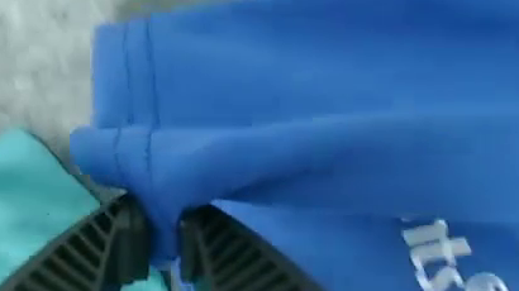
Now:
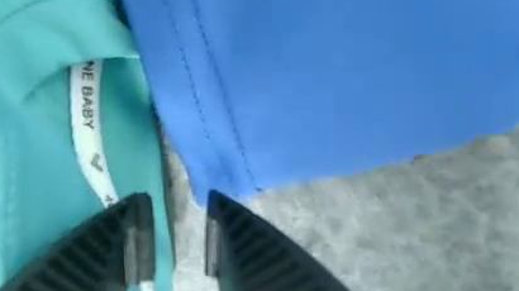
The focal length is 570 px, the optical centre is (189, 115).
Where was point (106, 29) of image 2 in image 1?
out of view
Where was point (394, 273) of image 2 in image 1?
out of view
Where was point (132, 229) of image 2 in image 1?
on the gripper
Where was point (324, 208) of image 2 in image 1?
out of view
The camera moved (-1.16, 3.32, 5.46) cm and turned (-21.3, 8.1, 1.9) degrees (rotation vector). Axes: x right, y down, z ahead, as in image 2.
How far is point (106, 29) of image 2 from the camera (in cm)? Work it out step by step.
Same point in image 1: out of view, so can't triangulate
Depth by eye ≈ 15.4 cm
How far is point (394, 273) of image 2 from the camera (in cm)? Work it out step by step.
Same point in image 1: out of view, so can't triangulate
Depth by eye ≈ 21.1 cm
